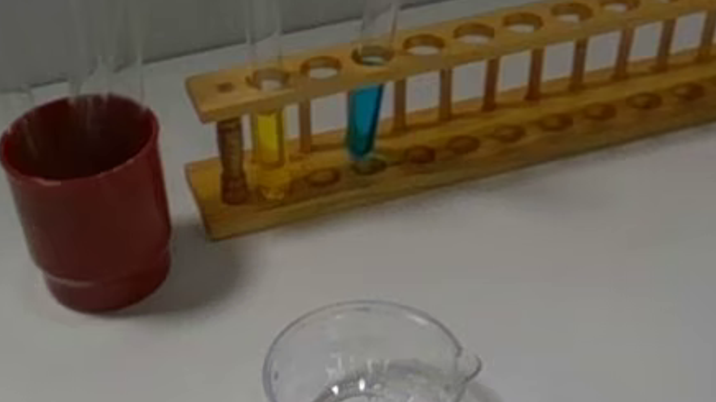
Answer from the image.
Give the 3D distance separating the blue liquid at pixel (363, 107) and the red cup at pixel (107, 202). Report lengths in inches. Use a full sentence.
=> A string stretched from the blue liquid at pixel (363, 107) to the red cup at pixel (107, 202) would measure 6.3 inches.
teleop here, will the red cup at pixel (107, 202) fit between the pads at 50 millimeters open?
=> no
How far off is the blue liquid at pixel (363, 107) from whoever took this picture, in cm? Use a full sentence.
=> Looking through the camera, the blue liquid at pixel (363, 107) is about 57.5 centimeters away.
